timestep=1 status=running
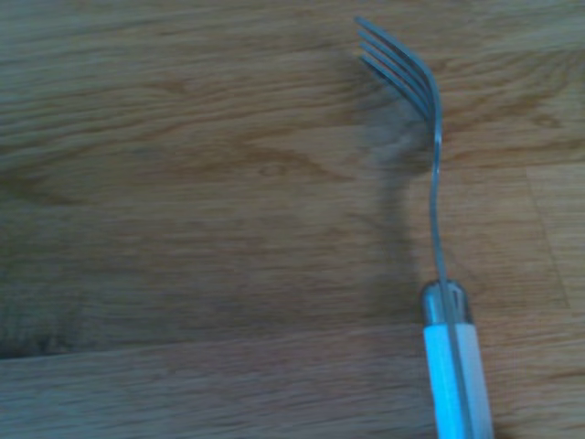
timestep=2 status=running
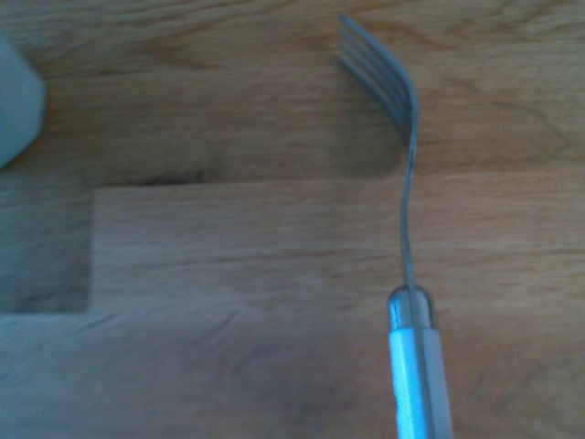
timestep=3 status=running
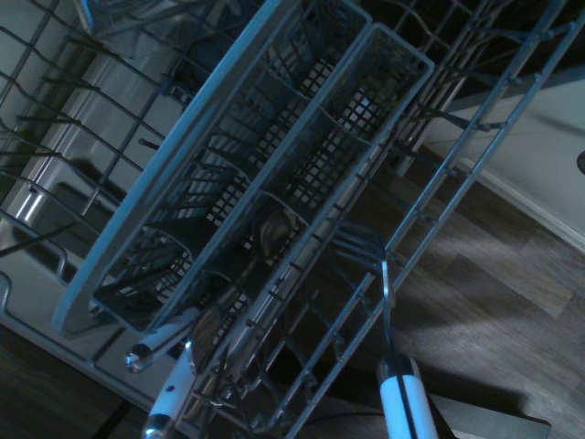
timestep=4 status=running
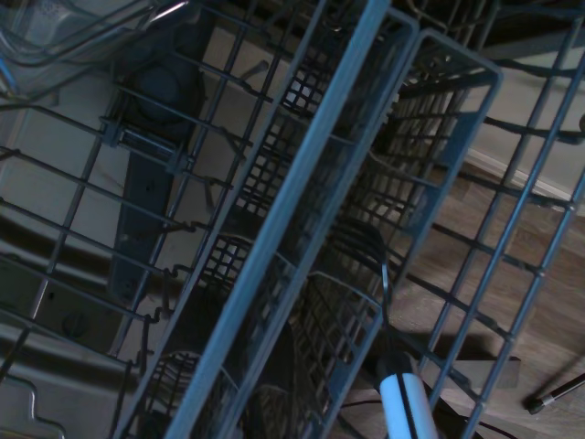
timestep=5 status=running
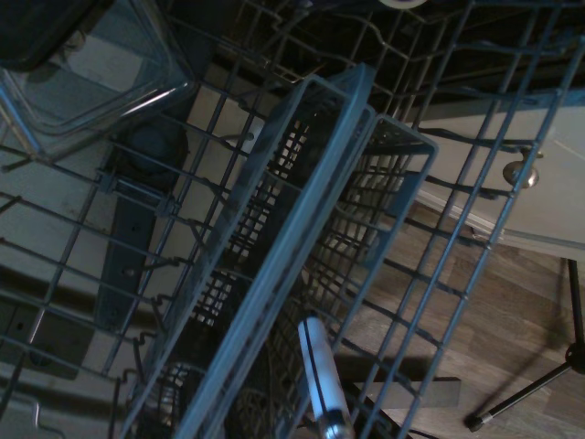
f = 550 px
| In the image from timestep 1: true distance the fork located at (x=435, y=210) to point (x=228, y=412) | 91 millimeters |
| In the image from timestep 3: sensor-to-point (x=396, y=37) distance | 309 millimeters |
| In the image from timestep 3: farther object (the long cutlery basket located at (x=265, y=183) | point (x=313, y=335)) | point (x=313, y=335) |
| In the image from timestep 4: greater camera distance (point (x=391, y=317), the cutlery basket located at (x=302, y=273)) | point (x=391, y=317) |
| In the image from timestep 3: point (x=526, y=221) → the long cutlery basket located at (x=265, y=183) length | 1004 millimeters |
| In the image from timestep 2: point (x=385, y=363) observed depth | 201 millimeters |
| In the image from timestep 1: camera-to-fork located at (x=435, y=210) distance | 182 millimeters |
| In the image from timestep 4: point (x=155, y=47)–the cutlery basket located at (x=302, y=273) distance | 180 millimeters |
